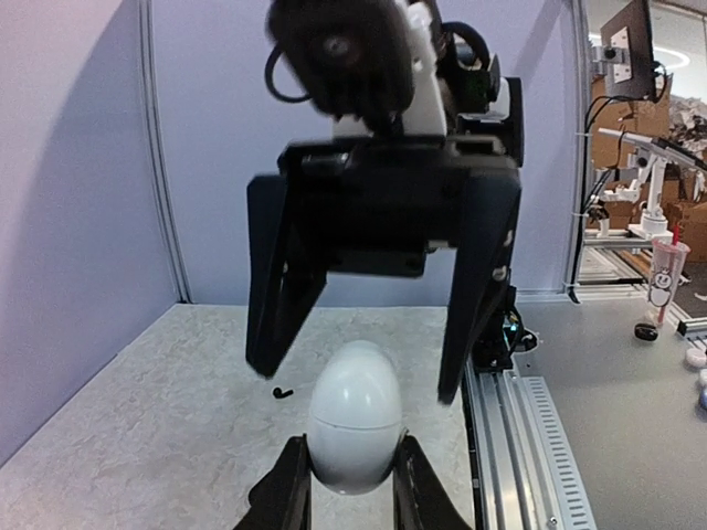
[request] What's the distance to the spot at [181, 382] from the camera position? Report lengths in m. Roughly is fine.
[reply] 0.62 m.
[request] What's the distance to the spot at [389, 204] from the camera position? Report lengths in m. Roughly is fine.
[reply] 0.16 m.
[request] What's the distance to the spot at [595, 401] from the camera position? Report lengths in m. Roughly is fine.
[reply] 0.48 m.
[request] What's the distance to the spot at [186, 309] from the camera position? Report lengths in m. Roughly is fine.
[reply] 0.90 m.
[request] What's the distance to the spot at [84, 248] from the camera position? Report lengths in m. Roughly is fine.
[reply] 0.65 m.
